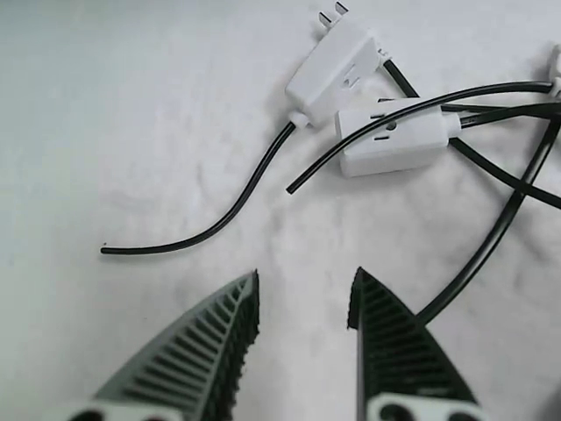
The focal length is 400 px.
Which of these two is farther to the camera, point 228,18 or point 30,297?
point 228,18

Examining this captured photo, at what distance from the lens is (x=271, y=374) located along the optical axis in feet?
0.511

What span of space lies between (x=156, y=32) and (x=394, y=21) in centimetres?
13.3

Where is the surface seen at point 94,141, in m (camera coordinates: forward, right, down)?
(0.212, -0.095, -0.034)

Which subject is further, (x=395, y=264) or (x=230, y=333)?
(x=395, y=264)

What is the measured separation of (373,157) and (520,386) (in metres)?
0.100

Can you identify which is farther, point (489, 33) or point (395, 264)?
point (489, 33)

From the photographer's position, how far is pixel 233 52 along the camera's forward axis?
8.62 inches

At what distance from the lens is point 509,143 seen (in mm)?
176

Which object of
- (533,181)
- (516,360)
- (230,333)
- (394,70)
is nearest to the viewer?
(230,333)

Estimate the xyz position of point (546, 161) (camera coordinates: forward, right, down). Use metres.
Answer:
(0.170, 0.116, -0.019)

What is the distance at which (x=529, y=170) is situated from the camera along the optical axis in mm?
168

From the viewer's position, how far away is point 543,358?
14.5 cm

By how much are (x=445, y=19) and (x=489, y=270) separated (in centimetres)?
12.8

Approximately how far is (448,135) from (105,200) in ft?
0.528

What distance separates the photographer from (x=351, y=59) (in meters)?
0.174

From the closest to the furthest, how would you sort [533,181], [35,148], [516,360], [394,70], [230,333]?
[230,333]
[516,360]
[533,181]
[394,70]
[35,148]

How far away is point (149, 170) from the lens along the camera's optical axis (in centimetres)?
20.0

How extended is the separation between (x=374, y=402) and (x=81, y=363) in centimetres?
13.9

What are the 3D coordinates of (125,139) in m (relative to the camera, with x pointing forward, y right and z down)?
(0.209, -0.077, -0.035)

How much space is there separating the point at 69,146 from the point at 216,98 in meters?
0.082

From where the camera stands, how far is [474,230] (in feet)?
0.539

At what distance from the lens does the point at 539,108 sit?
6.91 inches
